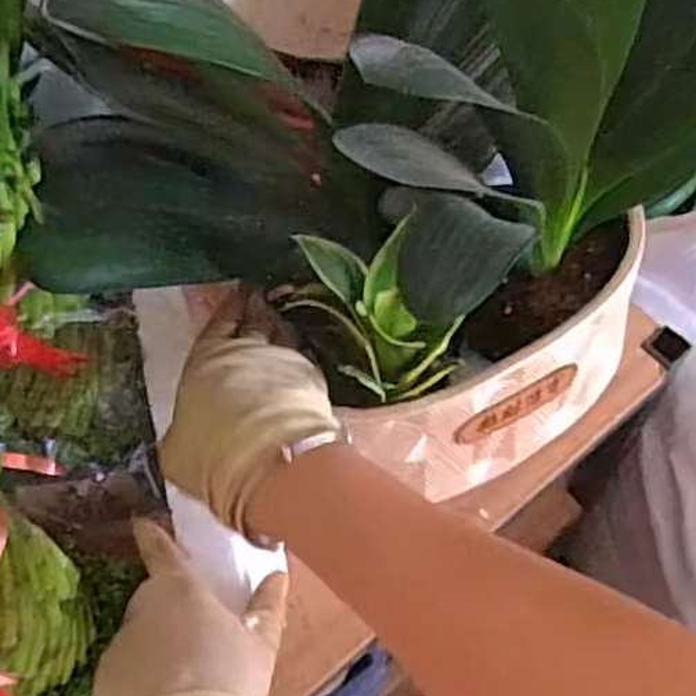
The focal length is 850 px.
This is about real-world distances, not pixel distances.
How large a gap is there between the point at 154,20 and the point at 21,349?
0.748 ft

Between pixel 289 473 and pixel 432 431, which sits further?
pixel 432 431

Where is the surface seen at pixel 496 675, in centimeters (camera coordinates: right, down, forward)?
(5.6, 12.4, 32.5)

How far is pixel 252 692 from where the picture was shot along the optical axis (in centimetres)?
45.3

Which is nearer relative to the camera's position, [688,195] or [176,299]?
[176,299]

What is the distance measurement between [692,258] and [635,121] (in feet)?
1.496

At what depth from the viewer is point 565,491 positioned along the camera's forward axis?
1.024 m

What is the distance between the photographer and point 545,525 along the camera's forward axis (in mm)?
1035

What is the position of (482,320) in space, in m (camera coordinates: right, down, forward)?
(0.088, -0.018, 0.553)

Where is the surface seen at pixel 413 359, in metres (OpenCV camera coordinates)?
(0.037, 0.006, 0.478)

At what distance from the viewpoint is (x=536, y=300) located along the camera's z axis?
1.820 feet

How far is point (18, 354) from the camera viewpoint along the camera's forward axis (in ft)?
1.524

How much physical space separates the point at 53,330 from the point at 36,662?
6.95 inches

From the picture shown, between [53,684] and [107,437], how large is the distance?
152mm

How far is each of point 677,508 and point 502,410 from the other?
0.416m

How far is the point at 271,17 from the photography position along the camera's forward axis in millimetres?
713

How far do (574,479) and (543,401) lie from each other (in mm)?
500

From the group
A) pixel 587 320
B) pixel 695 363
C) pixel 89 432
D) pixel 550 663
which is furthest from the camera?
pixel 695 363

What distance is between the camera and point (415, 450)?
1.738ft

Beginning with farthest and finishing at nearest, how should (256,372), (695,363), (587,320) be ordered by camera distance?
1. (695,363)
2. (587,320)
3. (256,372)

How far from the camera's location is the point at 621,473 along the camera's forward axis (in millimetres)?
967

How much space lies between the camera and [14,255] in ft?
1.405

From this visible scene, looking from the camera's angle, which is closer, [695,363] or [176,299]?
[176,299]
